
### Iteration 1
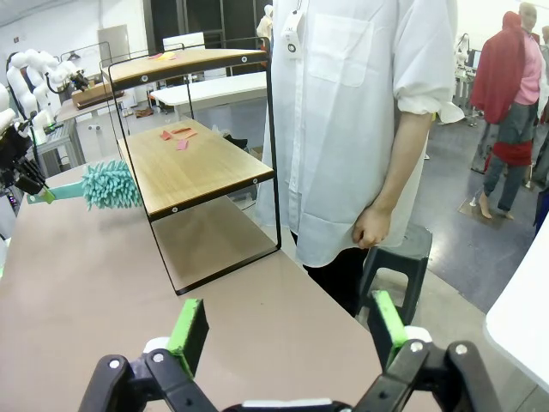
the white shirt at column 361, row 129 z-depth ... 57.0 centimeters
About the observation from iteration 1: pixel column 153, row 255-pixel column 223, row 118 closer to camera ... pixel column 153, row 255
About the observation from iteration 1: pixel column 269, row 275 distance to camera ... 51.7 centimeters

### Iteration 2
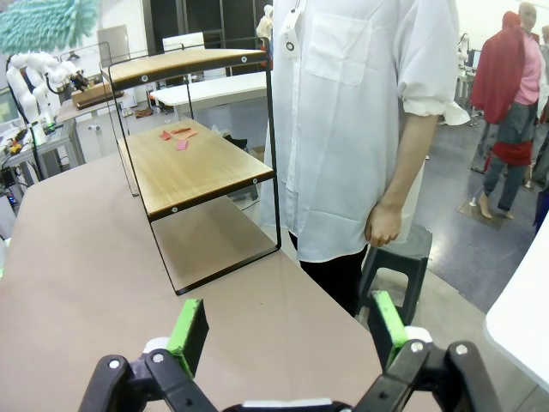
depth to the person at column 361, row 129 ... 57.1 centimeters
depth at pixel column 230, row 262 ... 54.8 centimeters
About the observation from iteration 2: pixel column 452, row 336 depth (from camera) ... 117.4 centimeters

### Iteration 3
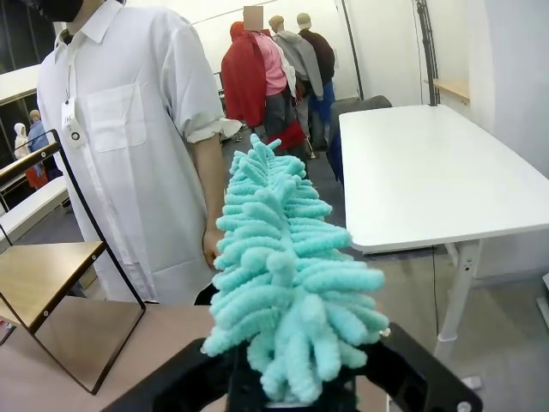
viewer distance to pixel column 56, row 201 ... 168.0 centimeters
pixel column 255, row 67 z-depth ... 207.2 centimeters
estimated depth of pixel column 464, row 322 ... 118.9 centimeters
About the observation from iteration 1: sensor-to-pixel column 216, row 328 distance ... 42.9 centimeters
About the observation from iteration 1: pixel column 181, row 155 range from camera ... 55.8 centimeters
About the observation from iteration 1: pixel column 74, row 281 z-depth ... 51.1 centimeters
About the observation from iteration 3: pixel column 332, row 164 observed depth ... 224.0 centimeters
